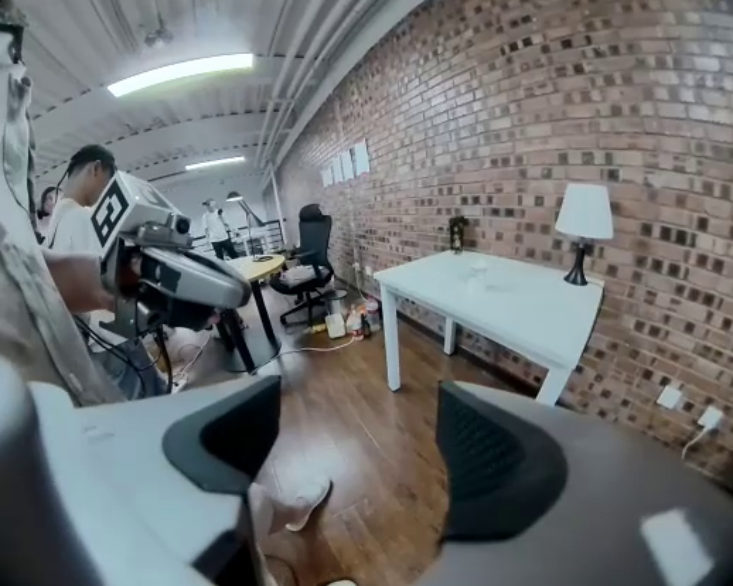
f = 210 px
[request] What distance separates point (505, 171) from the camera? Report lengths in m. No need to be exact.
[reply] roughly 0.8 metres
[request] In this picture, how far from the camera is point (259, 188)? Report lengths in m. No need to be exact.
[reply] roughly 4.3 metres
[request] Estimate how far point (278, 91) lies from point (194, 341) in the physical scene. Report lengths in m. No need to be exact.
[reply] roughly 2.9 metres
